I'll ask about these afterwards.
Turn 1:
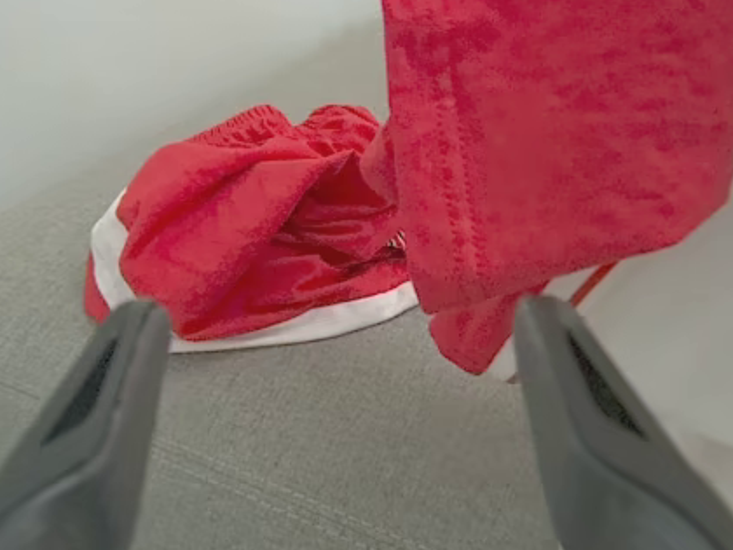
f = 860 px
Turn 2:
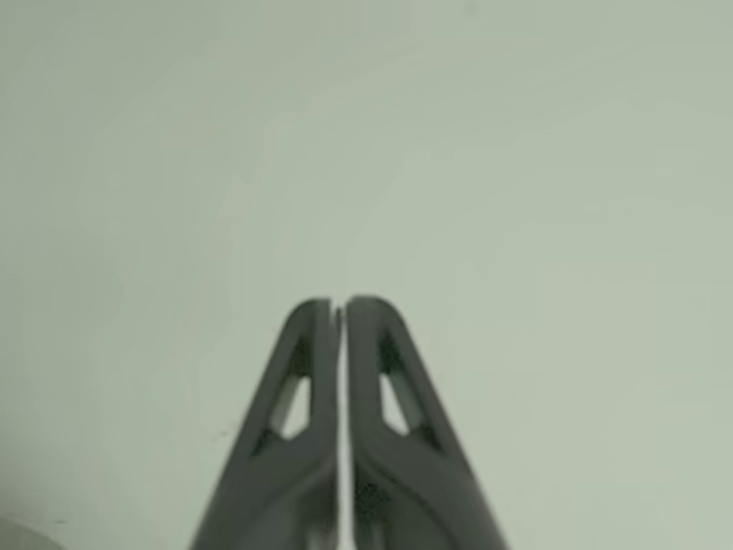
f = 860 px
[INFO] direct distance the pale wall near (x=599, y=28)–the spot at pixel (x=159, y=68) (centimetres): 30.1
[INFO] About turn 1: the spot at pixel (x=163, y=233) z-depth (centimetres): 41.5
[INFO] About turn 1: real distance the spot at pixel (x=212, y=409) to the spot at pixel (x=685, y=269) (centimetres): 24.5
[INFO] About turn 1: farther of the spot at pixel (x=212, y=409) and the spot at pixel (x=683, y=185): spot at pixel (x=212, y=409)
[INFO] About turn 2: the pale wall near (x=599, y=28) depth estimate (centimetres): 57.6
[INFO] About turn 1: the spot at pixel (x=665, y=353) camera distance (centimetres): 23.4
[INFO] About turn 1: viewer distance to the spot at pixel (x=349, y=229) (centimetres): 42.8
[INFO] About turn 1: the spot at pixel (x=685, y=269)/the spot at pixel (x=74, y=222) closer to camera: spot at pixel (x=685, y=269)
